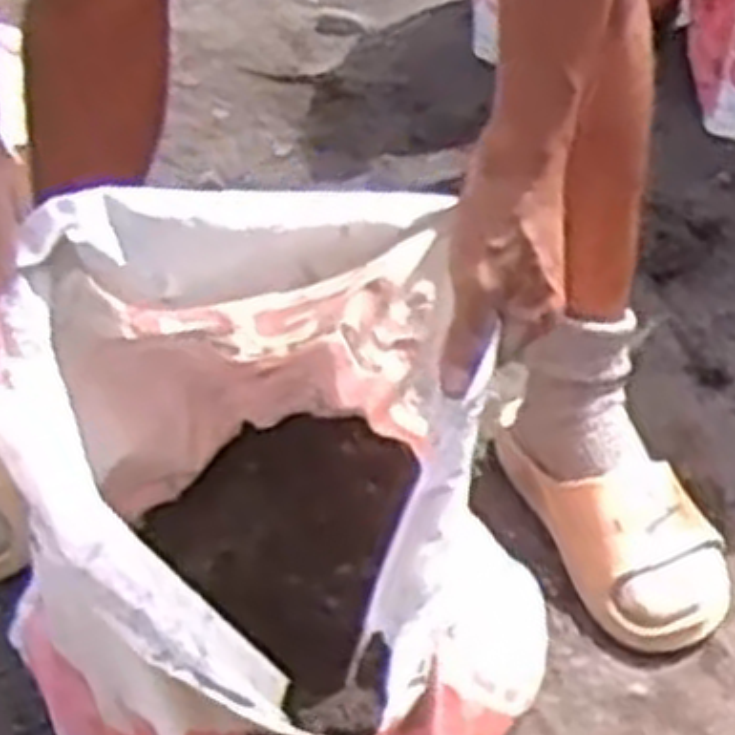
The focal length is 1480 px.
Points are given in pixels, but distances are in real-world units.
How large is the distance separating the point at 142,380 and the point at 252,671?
0.749ft

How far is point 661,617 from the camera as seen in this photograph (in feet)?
3.65

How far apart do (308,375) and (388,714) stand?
318 mm

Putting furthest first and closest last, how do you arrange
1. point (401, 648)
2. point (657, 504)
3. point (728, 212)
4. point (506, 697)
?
point (728, 212), point (657, 504), point (506, 697), point (401, 648)

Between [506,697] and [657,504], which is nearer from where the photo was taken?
[506,697]

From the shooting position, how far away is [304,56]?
1892 mm

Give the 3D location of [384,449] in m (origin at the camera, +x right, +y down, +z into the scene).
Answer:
(0.012, 0.060, 1.082)

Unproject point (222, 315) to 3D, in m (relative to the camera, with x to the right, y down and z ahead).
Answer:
(-0.086, -0.031, 0.876)

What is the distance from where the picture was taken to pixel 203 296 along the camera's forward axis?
33.21 inches

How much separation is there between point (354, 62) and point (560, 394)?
83.2 cm

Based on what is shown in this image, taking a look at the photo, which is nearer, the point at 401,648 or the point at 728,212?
the point at 401,648

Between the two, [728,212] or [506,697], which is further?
[728,212]

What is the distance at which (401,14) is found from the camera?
1.99 meters

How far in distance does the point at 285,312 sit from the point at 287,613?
19.8 cm

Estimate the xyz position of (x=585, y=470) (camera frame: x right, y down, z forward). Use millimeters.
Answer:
(172, 81, 1176)

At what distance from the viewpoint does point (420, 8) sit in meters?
1.99

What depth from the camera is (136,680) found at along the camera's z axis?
80.3 centimetres

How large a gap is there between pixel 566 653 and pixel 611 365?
0.761 ft

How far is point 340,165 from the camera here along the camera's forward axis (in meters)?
1.70

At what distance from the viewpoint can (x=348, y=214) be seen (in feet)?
2.67

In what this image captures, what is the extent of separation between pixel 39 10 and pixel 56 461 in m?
0.52

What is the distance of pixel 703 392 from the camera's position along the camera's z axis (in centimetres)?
138.5

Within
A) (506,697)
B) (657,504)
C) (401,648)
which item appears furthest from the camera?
(657,504)
